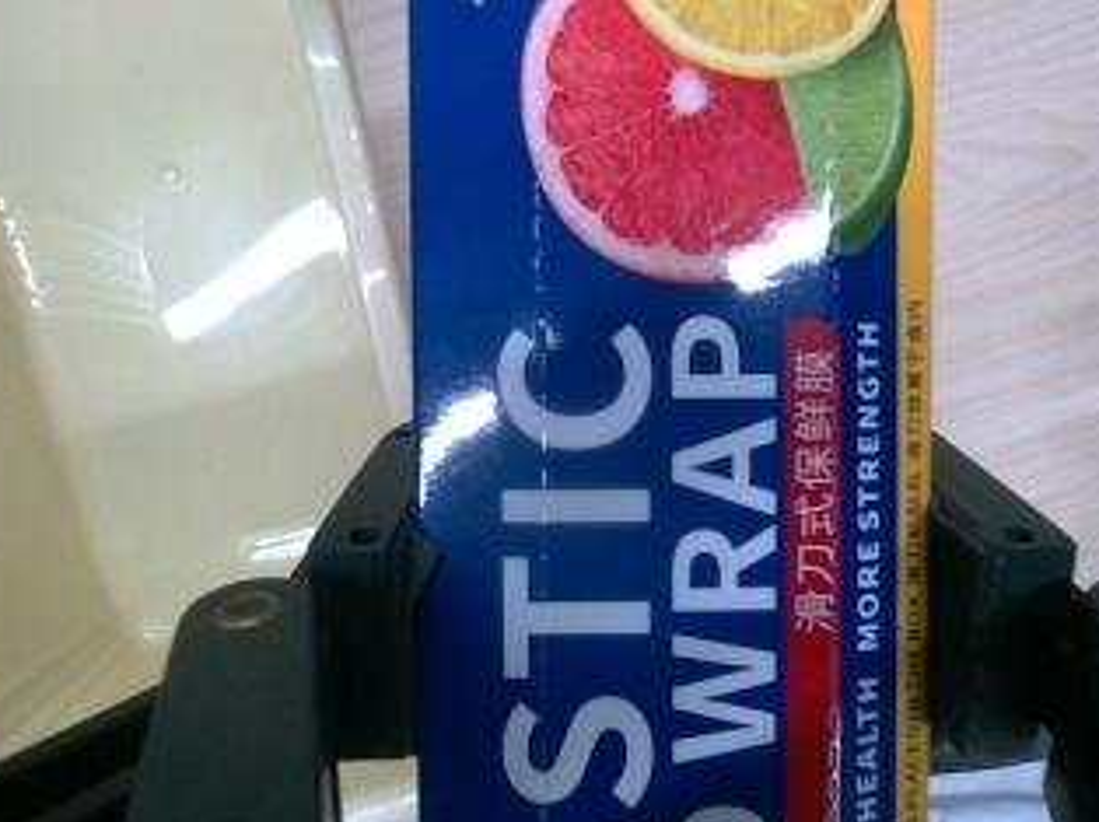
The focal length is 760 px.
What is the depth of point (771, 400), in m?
0.078
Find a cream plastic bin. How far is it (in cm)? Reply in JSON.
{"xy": [120, 313], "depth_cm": 30.4}
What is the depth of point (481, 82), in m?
0.077
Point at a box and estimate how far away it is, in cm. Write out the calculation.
Pixel: (673, 208)
Opposite edges: (418, 419), (925, 419)
Size in pixels = 925 - 418 = 507 px
Real size ≈ 5.3 cm
Depth = focal length × real size / size in pixels = 760 × 5.3 / 507 = 7.9 cm
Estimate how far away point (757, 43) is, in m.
0.077
